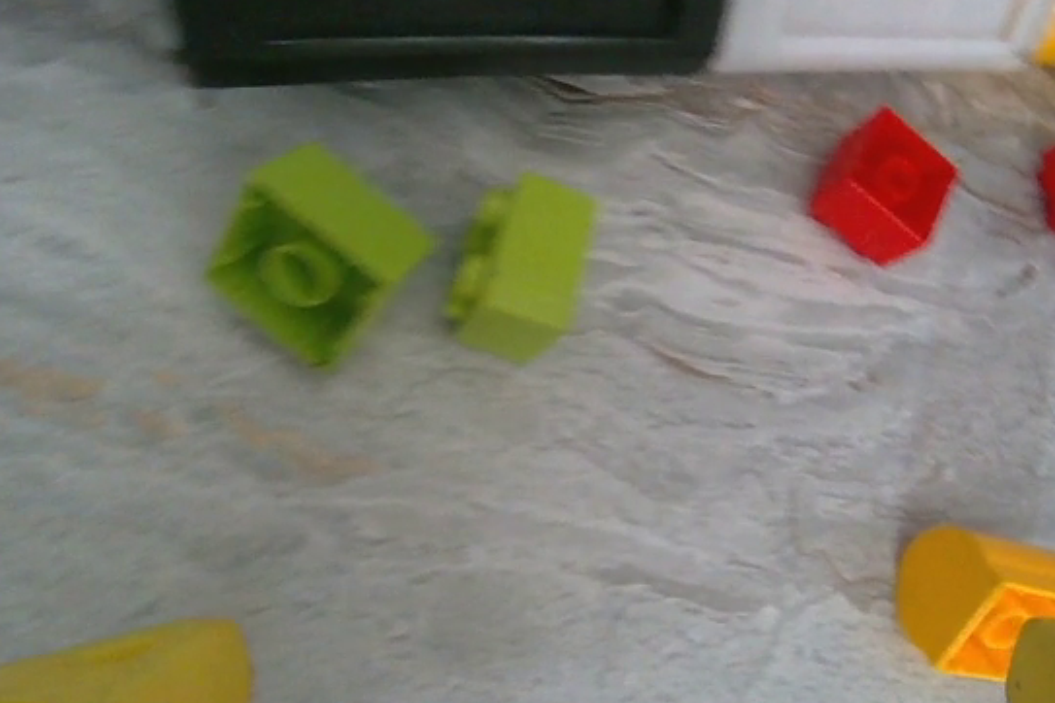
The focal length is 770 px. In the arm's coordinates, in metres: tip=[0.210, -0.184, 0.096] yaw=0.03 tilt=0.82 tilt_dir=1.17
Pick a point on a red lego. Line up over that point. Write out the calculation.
Red lego: pixel (883, 191)
Where the gripper would land: (471, 631)
Error right in the image ≈ 0.105 m
Error up in the image ≈ 0.118 m
Image right, in the arm's axes = (cos(yaw), sin(yaw)) = (cos(0.03), sin(0.03)) = (1.000, 0.030)
Image up, in the arm's axes = (-sin(yaw), cos(yaw)) = (-0.030, 1.000)
Move = error right × image right + error up × image up = 0.105 × (1.000, 0.030) + 0.118 × (-0.030, 1.000) = (0.101, 0.121) m
Target = tip + move = (0.210, -0.184) + (0.101, 0.121) = (0.311, -0.063) m
Length of the move = √(0.101² + 0.121²) = 0.158 m
Lined up already (within 0.02 m)? 0.158 ≥ 0.02, so no
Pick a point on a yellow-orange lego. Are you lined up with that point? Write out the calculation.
Yellow-orange lego: pixel (968, 587)
Where the gripper would land: (471, 631)
Error right in the image ≈ 0.118 m
Error up in the image ≈ 0.009 m
Image right, in the arm's axes = (cos(yaw), sin(yaw)) = (cos(0.03), sin(0.03)) = (1.000, 0.030)
Image up, in the arm's axes = (-sin(yaw), cos(yaw)) = (-0.030, 1.000)
Move = error right × image right + error up × image up = 0.118 × (1.000, 0.030) + 0.009 × (-0.030, 1.000) = (0.118, 0.013) m
Target = tip + move = (0.210, -0.184) + (0.118, 0.013) = (0.328, -0.171) m
Length of the move = √(0.118² + 0.013²) = 0.119 m
Lined up (within 0.02 m)? 0.119 ≥ 0.02, so no
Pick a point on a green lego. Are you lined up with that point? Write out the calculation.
Green lego: pixel (317, 249)
Where the gripper would land: (471, 631)
Error right in the image ≈ -0.041 m
Error up in the image ≈ 0.070 m
Image right, in the arm's axes = (cos(yaw), sin(yaw)) = (cos(0.03), sin(0.03)) = (1.000, 0.030)
Image up, in the arm's axes = (-sin(yaw), cos(yaw)) = (-0.030, 1.000)
Move = error right × image right + error up × image up = -0.041 × (1.000, 0.030) + 0.070 × (-0.030, 1.000) = (-0.043, 0.069) m
Target = tip + move = (0.210, -0.184) + (-0.043, 0.069) = (0.167, -0.115) m
Length of the move = √((-0.043)² + 0.069²) = 0.081 m
Lined up (within 0.02 m)? 0.081 ≥ 0.02, so no
